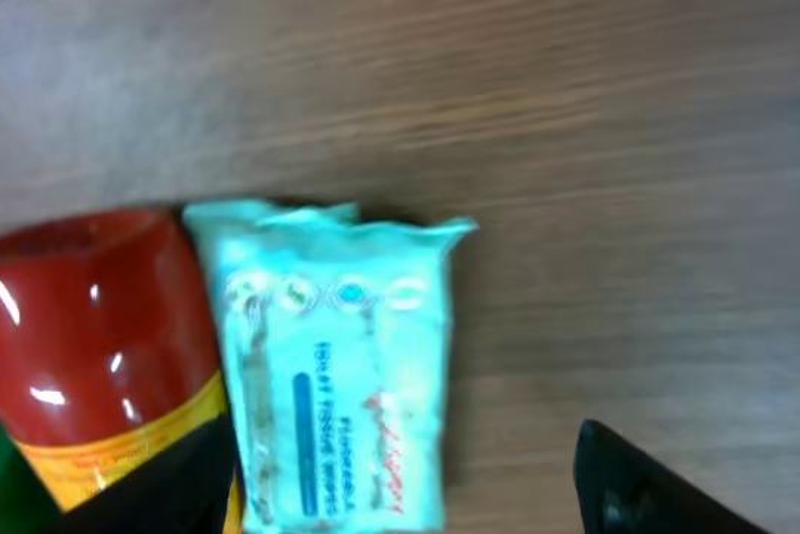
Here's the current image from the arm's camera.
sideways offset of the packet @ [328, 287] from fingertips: 2.2 centimetres to the left.
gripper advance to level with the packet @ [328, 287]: 4.8 centimetres.
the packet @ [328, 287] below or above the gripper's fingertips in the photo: Above.
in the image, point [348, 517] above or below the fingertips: Below.
